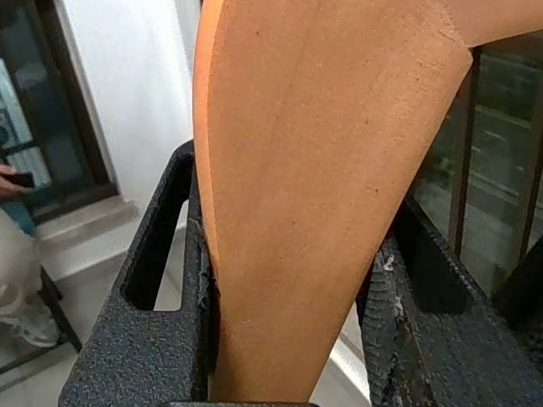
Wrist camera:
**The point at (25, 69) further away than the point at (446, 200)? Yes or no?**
Yes

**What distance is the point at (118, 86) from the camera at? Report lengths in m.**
About 1.74 meters

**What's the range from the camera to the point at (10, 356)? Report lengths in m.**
About 1.61 meters

